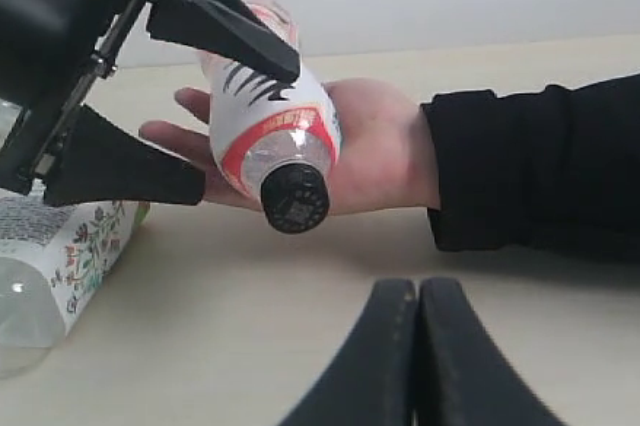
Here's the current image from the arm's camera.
end effector to the bottle at <273, 121> axial (inches): 7.5
the bottle at <273, 121> lateral position vs fingertips (inches): left 2.3
left or right the palm at <373, 145>: left
